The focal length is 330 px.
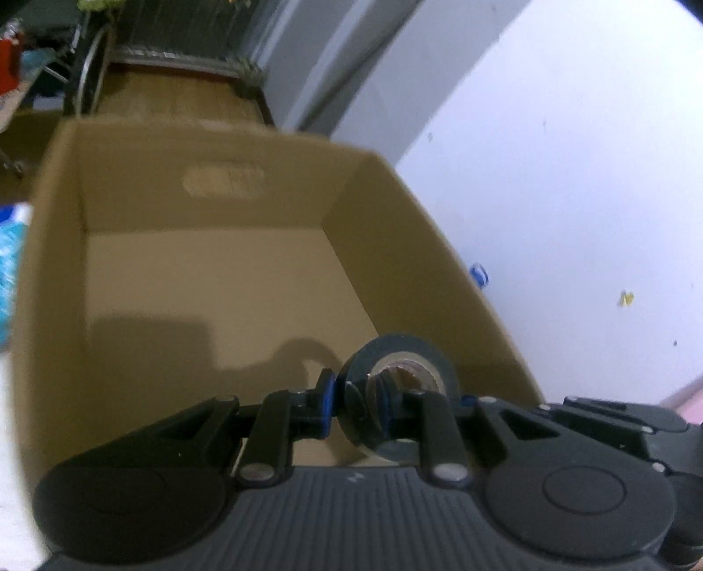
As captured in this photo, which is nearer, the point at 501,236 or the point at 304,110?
the point at 501,236

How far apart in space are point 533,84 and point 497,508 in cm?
81.2

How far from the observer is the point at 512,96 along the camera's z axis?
559 millimetres

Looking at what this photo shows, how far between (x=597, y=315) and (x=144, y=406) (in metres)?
1.34

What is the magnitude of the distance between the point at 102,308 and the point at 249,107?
198.7 centimetres

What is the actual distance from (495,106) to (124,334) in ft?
2.49

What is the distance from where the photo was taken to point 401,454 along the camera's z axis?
0.436 ft

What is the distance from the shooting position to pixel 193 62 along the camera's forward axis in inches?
58.41

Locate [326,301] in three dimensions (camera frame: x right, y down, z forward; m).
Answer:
(-0.029, -0.001, 0.335)

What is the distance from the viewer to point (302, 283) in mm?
332

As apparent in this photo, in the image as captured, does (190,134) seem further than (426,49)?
No

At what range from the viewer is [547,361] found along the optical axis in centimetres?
118.9

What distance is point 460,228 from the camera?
99.9 centimetres

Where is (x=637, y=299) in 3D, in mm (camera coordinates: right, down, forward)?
(1025, -11, 865)

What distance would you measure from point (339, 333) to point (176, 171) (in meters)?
0.21

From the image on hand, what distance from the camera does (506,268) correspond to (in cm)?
123.8

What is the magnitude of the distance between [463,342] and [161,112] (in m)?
1.81

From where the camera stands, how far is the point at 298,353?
0.29 meters

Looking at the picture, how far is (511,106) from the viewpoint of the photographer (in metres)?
0.58

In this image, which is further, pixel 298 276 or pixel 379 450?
pixel 298 276

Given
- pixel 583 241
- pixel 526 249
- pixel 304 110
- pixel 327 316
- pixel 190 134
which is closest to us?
pixel 190 134

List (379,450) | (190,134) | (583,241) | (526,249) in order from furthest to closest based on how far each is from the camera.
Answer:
1. (526,249)
2. (583,241)
3. (190,134)
4. (379,450)

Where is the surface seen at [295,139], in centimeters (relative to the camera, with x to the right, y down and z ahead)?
(-5.3, -14.5, 26.3)
